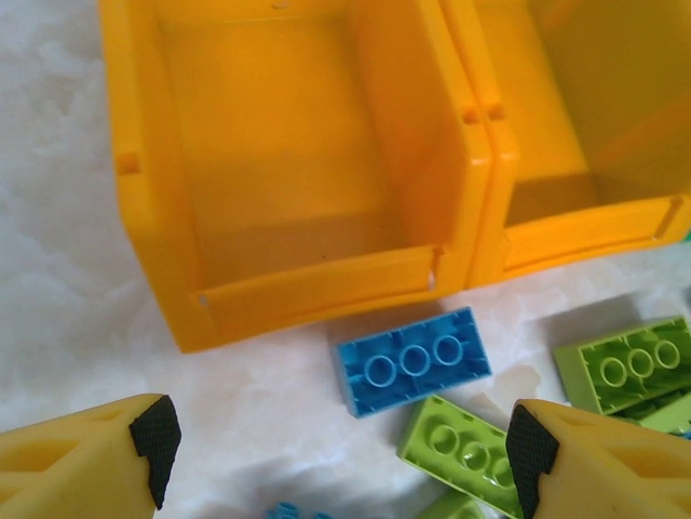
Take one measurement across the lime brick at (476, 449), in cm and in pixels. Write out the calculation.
True size ≈ 3.2 cm
Opposite edges: (455, 489), (490, 424)
Size in pixels = √((490 - 455)² + (489 - 424)²) = 74 px
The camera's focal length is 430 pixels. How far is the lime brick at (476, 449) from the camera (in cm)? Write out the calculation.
Distance from the camera = focal length × true size / size in pixels = 430 × 3.2 / 74 = 18.6 cm
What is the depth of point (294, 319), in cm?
16.9
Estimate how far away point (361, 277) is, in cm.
17.1
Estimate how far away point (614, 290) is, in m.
0.232
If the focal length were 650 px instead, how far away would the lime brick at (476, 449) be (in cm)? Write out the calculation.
Distance from the camera = focal length × true size / size in pixels = 650 × 3.2 / 74 = 28.1 cm
